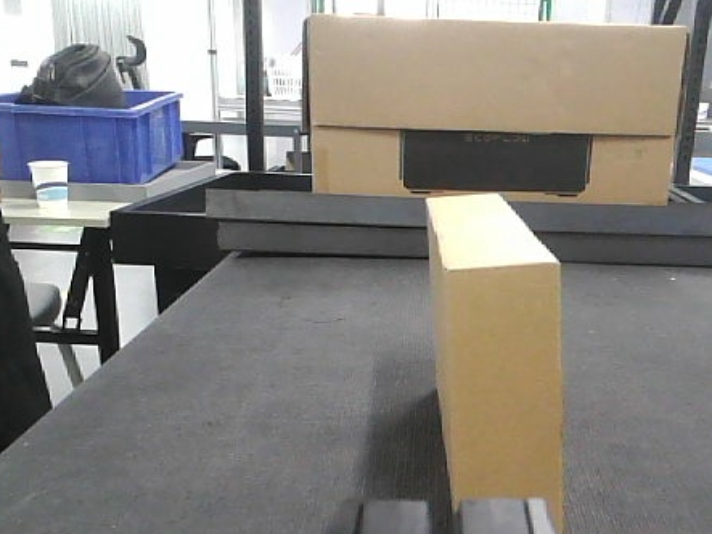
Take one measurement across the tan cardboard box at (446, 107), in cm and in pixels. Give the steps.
Actual span ≈ 46.4 cm
Endpoints: (308, 103), (676, 115)
Apparent span = √((676 - 308)² + (115 - 103)²) = 368 px
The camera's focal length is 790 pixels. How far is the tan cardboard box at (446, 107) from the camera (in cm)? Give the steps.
Distance = focal length × actual span / apparent span = 790 × 46.4 / 368 = 99.6 cm
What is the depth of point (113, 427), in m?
0.542
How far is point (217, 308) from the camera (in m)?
0.821
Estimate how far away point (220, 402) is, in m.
0.586
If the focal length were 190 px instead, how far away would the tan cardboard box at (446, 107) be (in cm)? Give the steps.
Distance = focal length × actual span / apparent span = 190 × 46.4 / 368 = 24.0 cm
